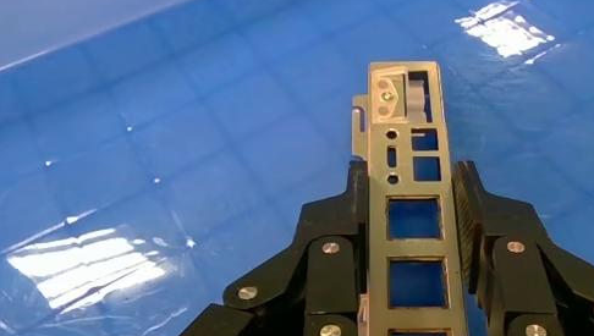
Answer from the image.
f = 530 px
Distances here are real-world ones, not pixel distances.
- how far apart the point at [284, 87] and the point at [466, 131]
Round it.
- around 9 cm
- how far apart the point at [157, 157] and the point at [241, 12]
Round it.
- around 10 cm
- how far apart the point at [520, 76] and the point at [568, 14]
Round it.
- around 5 cm
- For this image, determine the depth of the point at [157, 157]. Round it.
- around 23 cm
